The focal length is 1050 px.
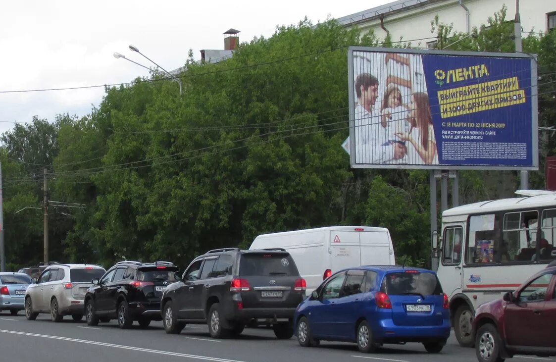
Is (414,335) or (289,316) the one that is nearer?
(414,335)

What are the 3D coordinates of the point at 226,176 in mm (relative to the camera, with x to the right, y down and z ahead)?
(-2106, -202, 42931)

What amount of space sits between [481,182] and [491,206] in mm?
21499

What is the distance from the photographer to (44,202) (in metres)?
56.9

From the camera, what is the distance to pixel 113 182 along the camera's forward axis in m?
49.8

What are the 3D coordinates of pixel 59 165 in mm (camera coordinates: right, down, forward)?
(-15478, -1120, 74032)

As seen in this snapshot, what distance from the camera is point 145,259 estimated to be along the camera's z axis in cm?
4862

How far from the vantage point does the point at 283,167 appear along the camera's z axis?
137ft

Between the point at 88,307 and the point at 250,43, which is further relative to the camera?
the point at 250,43

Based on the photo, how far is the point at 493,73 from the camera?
31200 millimetres

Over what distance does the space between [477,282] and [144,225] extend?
25701mm

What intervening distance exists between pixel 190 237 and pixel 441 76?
56.6ft

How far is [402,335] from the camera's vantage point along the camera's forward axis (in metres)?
18.8

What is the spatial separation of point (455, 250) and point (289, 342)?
163 inches

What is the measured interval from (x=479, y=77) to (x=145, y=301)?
11872 mm

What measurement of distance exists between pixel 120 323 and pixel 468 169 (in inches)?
491

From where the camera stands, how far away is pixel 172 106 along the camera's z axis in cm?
4665

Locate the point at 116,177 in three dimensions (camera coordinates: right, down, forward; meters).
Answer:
(-7.62, -0.19, 49.46)

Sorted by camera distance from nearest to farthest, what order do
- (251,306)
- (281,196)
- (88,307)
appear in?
(251,306) < (88,307) < (281,196)

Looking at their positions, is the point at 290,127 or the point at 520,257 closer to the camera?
the point at 520,257

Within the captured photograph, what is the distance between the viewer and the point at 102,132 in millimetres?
65944

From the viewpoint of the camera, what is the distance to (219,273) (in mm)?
23931

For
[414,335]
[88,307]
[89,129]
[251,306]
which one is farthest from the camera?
[89,129]
